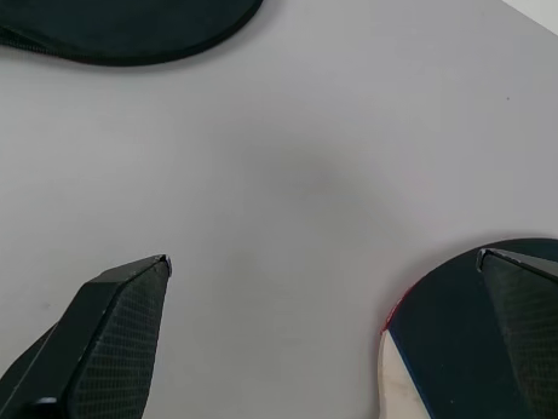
What is the direct line distance between the surface at column 162, row 33 and the surface at column 525, row 306? In inches, please.
About 9.4 inches.
Distance, the surface at column 92, row 333 to the surface at column 202, row 64? In inches, please.
About 9.2 inches.
What's the depth to the surface at column 202, row 64? In inches, please.
About 10.9 inches.
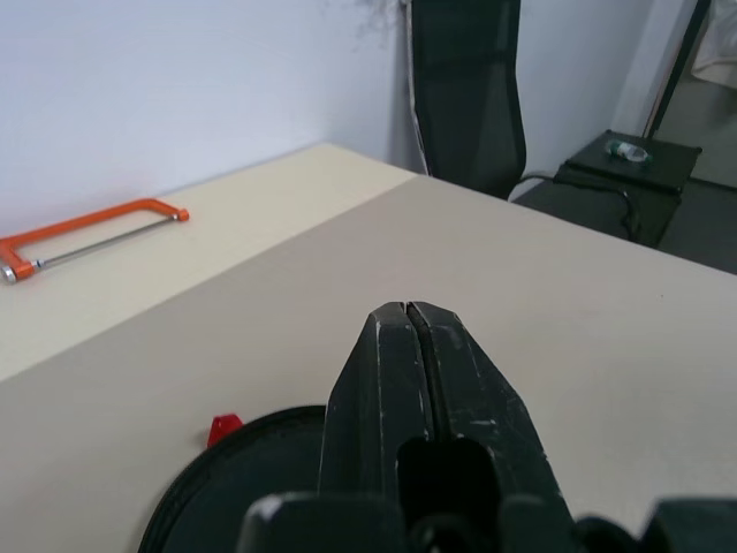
What is the direct line distance between the surface at column 466, row 346 and the orange hacksaw at column 92, row 236? In inches, please.
About 21.6 inches.
Distance, the surface at column 45, row 366 to the surface at column 174, row 229? In inches, please.
About 8.9 inches.
What's the depth to the orange hacksaw at column 92, row 236? In inches, please.
About 20.1 inches.
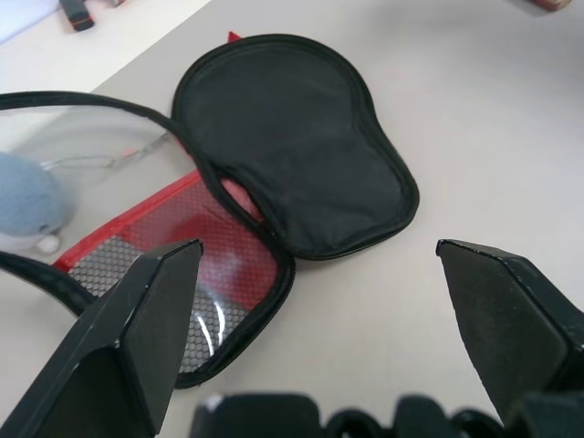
What is the direct line distance between the surface at column 271, row 297 and the case at column 275, row 182? In inches, please.
About 3.4 inches.
Distance, the surface at column 464, row 320 to the surface at column 340, row 134? In inches, please.
About 8.8 inches.
What's the depth to the case at column 275, row 182? In inches, please.
About 10.8 inches.
